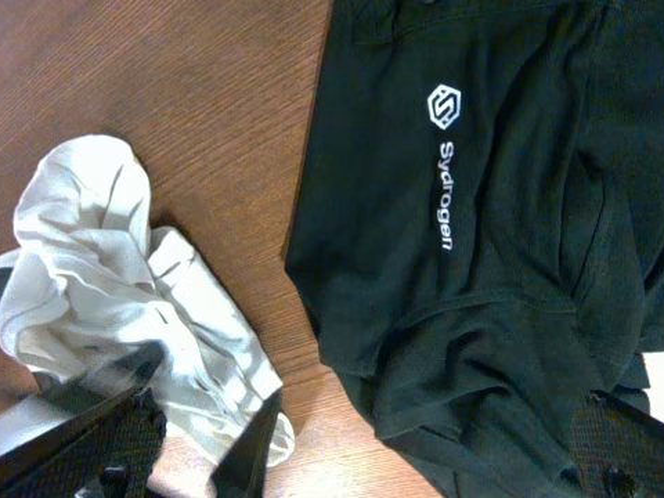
Question: How far back from the lens is the spot at pixel x=302, y=209? A rough figure will do.
Answer: 30 centimetres.

Question: Can you tell how far the spot at pixel x=613, y=40 is from the camera? A rough figure will do.
Answer: 21 centimetres.

Question: Distance of the spot at pixel x=35, y=89 from the lens? A rough figure will do.
Answer: 36 centimetres.

Question: how much farther is the spot at pixel x=157, y=379 compared to the spot at pixel x=475, y=335
A rough figure will do.
Answer: 6 centimetres.

